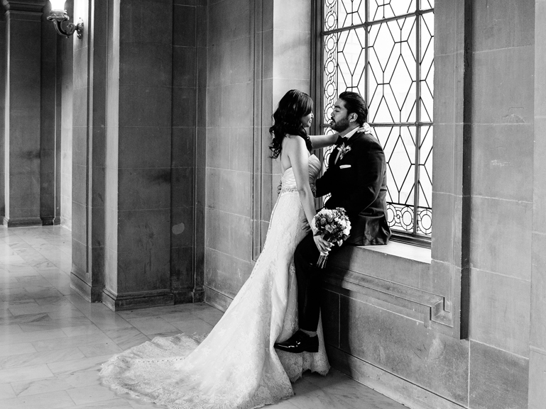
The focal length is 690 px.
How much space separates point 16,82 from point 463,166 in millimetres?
11736

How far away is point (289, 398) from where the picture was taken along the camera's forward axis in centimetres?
490

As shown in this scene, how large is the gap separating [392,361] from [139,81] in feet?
13.5

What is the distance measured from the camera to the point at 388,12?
18.3ft

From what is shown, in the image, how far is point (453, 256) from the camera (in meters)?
4.32

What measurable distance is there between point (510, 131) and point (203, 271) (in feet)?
14.8

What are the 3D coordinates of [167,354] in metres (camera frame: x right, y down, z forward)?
(-0.88, 1.26, 5.73)

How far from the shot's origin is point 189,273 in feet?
25.6

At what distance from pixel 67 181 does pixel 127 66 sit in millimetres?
7515

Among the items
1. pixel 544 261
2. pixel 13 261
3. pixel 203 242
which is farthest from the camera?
pixel 13 261

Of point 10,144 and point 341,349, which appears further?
point 10,144

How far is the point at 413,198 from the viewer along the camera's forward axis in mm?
5394

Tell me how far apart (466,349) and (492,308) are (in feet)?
1.11

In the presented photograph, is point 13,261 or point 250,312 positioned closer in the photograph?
point 250,312

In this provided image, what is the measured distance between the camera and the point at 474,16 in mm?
4218

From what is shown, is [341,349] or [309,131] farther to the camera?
[309,131]

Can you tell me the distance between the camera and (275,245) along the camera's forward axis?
5.37m

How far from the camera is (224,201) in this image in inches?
288

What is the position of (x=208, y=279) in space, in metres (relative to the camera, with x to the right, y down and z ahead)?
(-0.73, 0.85, 7.74)

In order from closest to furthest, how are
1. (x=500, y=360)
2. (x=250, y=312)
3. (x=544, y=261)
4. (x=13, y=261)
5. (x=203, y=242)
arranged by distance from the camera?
(x=544, y=261), (x=500, y=360), (x=250, y=312), (x=203, y=242), (x=13, y=261)

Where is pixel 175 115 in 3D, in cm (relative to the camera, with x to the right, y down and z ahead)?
(-109, -98, 759)

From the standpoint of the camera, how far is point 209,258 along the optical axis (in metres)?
7.68

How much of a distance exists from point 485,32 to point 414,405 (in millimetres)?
2498
